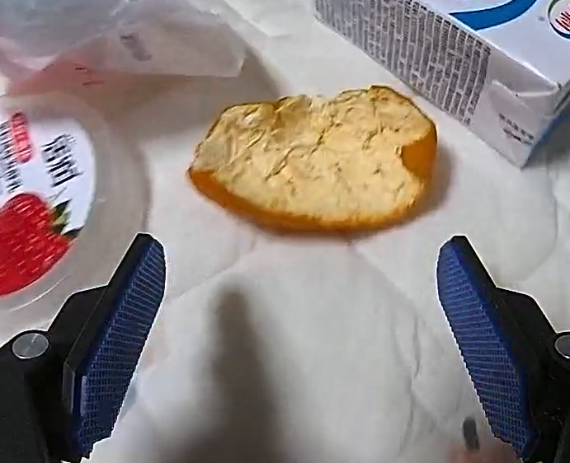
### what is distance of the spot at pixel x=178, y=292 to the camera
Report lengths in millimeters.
152 millimetres

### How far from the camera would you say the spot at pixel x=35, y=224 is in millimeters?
145 millimetres

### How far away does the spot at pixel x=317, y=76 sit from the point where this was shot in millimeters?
182 millimetres

